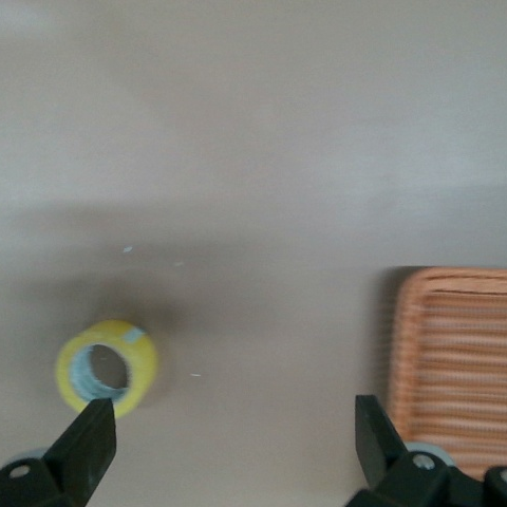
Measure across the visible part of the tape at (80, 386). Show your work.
True span ≈ 11.3 cm
Edges: (57, 359), (154, 374)
Span in pixels = √((154 - 57)² + (374 - 359)²) = 98 px
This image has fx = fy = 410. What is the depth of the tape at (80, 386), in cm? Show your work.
Distance from the camera = focal length · true span / span in pixels = 410 · 11.3 / 98 = 47.3 cm
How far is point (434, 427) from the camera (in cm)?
49.7
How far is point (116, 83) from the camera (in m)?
0.476
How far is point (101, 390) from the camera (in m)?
0.502
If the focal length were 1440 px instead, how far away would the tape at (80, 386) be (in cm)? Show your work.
Distance from the camera = focal length · true span / span in pixels = 1440 · 11.3 / 98 = 166.0 cm
